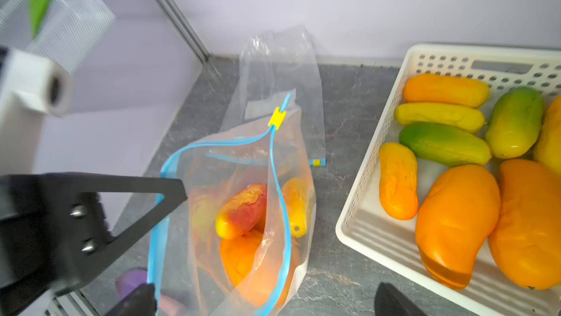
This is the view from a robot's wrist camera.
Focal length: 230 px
The white basket located at (365,229) gets reached by a sideways scan starting at the image centre if the scan goes which way, left or right?
right
As a diptych made by cutting this image in two, which panel omits the part of the white basket located at (365,229), right or left?
left
